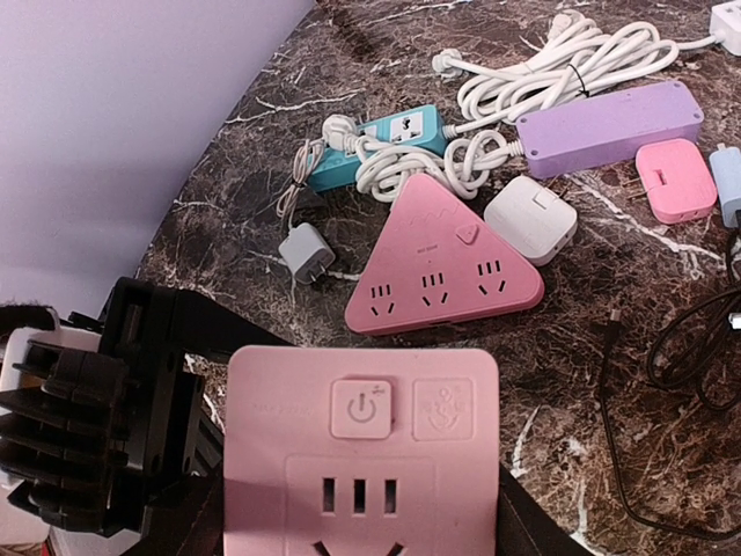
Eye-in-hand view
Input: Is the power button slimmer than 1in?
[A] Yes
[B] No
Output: A
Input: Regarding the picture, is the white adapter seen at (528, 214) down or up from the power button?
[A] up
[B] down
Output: A
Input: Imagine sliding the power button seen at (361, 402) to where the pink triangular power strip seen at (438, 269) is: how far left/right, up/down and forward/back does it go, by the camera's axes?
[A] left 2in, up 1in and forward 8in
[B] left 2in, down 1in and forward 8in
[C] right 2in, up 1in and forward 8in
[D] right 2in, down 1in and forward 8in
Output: C
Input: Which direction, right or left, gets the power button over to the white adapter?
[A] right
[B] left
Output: A
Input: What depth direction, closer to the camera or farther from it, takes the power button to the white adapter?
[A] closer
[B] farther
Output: B
